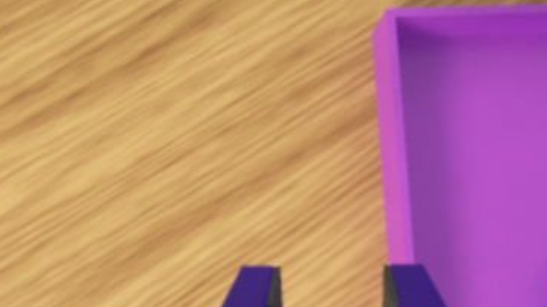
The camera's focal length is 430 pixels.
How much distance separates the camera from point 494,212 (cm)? 20.4 centimetres
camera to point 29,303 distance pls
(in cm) 20.8 centimetres
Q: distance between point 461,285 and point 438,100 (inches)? 3.6 inches
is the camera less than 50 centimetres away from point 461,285 yes
